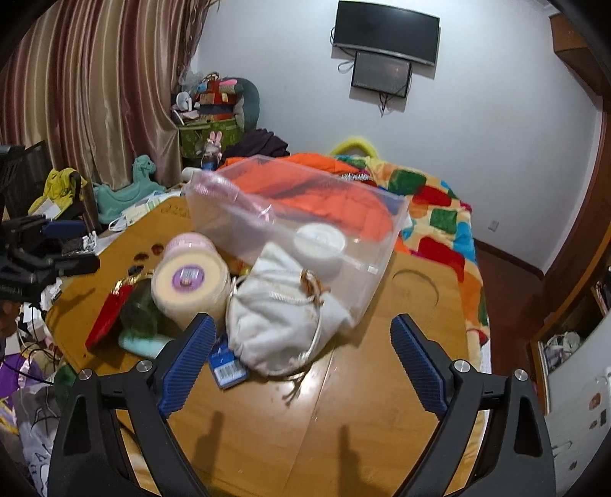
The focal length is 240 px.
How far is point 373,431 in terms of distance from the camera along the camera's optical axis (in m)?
0.147

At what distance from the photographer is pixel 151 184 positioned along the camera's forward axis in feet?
5.128

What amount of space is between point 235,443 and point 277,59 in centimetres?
211.9

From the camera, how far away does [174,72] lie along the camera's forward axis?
135.6cm

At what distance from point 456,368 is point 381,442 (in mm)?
139

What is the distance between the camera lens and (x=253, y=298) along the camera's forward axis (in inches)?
7.29

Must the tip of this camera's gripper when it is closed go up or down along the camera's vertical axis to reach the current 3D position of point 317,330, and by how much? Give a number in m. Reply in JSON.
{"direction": "down", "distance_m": 0.022}

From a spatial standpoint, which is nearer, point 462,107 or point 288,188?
point 288,188

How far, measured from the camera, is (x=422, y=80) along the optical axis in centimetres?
114.8

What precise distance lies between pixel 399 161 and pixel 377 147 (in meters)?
0.200

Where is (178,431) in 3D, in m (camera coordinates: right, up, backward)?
(-0.097, -0.141, -0.129)

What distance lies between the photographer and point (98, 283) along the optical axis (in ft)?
0.736

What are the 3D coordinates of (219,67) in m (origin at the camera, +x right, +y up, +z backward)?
(-0.735, 1.686, -1.553)

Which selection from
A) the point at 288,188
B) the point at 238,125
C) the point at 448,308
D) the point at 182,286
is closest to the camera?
the point at 182,286

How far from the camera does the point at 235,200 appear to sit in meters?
0.244

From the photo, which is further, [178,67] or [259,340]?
[178,67]

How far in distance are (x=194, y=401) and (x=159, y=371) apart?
12.9 centimetres

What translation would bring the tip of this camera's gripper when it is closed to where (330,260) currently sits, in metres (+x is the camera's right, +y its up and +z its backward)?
(0.024, 0.031, -0.070)

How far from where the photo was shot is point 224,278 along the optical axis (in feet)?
0.590

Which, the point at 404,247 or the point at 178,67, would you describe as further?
the point at 178,67

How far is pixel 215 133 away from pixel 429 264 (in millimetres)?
1241

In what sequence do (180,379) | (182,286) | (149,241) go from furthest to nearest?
1. (149,241)
2. (182,286)
3. (180,379)

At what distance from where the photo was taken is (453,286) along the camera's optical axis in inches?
11.13

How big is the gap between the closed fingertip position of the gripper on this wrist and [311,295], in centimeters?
5.5

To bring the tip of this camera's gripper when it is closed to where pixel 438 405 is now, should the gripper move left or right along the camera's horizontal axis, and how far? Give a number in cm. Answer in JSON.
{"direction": "right", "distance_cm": 4.2}

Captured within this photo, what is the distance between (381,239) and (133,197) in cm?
181.8

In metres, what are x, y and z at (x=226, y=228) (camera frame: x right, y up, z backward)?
(-0.084, 0.029, -0.259)
